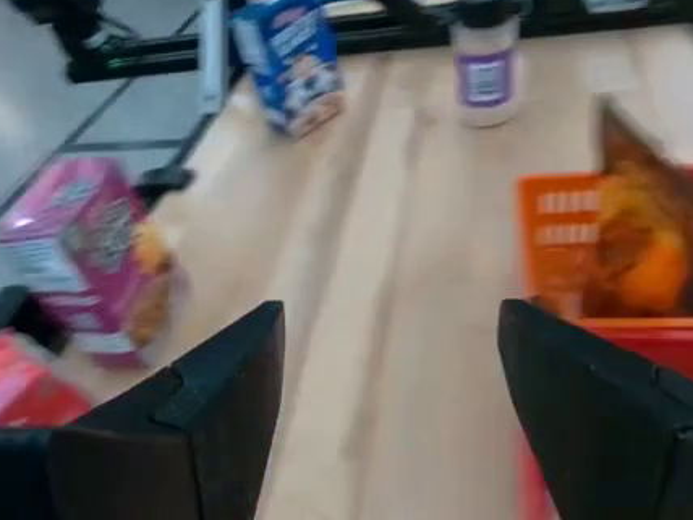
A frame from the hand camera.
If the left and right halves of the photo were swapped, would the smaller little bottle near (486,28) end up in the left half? yes
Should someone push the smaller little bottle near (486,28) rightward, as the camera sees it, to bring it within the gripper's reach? no
